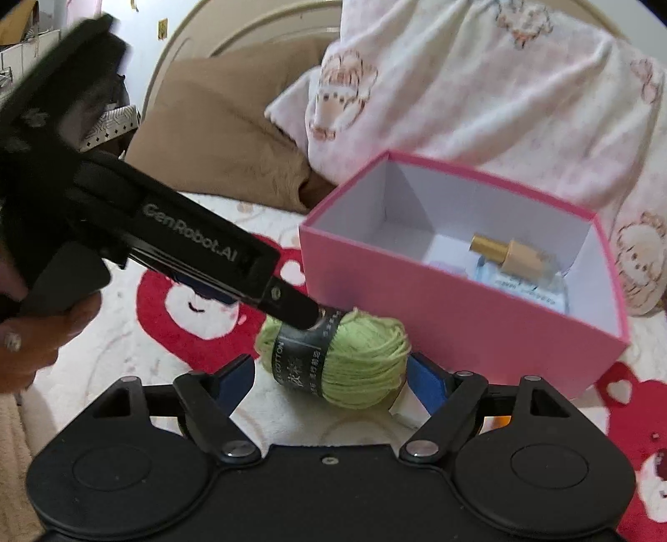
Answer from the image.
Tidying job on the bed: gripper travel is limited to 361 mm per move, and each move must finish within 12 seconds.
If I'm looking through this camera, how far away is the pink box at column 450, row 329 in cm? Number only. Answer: 23.6
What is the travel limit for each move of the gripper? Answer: The gripper's travel is limited to 361 mm per move.
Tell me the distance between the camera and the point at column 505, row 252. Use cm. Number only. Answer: 32.0
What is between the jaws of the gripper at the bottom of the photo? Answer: A ball of green yarn
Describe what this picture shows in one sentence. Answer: A black gripper is around a ball of green yarn on a bed, with an open pink box and pillows behind it and a second black gripper device reaching in from the left.
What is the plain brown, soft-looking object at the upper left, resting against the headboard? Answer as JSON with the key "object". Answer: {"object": "pillow"}
